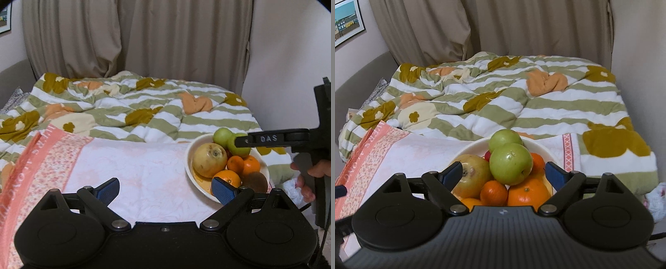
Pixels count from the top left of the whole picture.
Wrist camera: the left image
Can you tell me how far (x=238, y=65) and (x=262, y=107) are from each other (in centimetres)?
48.7

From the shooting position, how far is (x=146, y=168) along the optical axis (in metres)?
0.330

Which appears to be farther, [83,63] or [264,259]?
[83,63]

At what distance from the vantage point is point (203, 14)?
90.0cm

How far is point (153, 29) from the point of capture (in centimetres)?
103.1

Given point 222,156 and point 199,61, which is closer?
point 222,156

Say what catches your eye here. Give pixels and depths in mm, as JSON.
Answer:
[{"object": "heaped fruit bowl", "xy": [189, 165], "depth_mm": 308}]

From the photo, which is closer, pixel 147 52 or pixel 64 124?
pixel 64 124

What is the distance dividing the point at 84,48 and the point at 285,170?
61.66 inches

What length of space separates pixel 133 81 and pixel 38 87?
0.748m

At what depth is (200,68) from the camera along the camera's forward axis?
4.195ft

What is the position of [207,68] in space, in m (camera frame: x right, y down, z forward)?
(0.387, -0.702, 1.271)

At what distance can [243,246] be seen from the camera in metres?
0.043

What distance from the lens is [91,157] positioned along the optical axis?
0.341m

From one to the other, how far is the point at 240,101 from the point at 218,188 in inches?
42.70

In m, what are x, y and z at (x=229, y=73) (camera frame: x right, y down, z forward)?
(0.612, -0.679, 1.276)

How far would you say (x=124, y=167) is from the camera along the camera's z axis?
32.7cm

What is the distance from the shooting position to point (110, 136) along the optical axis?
2.204 ft
